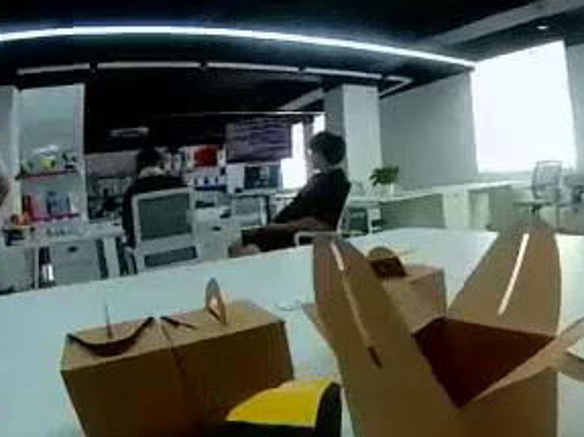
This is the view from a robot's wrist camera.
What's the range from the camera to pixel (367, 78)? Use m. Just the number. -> 5.786
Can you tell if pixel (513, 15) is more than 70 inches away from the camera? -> yes
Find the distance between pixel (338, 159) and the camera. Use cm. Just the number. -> 280.3
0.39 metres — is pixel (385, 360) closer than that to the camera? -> yes
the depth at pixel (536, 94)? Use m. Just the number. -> 4.312
